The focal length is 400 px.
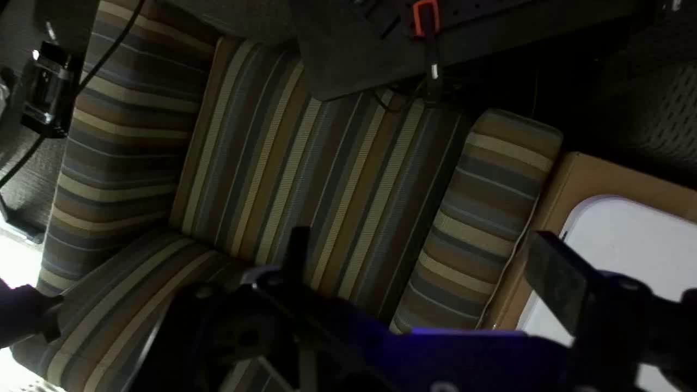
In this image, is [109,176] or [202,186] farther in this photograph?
[202,186]

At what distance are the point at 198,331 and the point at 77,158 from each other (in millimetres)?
853

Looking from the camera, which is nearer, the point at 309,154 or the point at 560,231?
the point at 560,231

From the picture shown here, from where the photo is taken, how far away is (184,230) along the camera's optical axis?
3.155 feet

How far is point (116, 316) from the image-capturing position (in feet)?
2.38

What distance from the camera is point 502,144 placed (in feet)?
1.98

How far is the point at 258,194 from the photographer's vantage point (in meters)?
0.90

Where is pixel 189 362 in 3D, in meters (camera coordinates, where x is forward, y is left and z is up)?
(0.083, 0.033, -0.034)

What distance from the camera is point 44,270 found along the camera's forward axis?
2.752ft

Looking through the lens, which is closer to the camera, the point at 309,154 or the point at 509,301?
the point at 509,301

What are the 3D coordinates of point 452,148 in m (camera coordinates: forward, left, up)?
(0.789, -0.206, 0.099)

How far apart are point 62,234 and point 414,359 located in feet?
3.10

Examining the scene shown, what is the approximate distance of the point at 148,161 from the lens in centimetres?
85.8

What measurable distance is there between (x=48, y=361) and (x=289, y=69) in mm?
698

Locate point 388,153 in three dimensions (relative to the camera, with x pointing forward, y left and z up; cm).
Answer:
(81.9, -8.2, 9.1)

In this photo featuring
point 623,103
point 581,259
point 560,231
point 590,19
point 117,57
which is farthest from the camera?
point 117,57

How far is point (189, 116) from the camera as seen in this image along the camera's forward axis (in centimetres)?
91.4

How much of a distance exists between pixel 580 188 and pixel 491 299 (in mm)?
216

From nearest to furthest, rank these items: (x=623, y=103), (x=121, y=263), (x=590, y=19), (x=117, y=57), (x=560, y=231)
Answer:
1. (x=590, y=19)
2. (x=560, y=231)
3. (x=623, y=103)
4. (x=117, y=57)
5. (x=121, y=263)

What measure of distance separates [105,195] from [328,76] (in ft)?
1.77

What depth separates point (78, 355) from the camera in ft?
2.23

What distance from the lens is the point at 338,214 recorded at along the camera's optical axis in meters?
0.86

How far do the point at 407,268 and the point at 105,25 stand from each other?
73.9cm
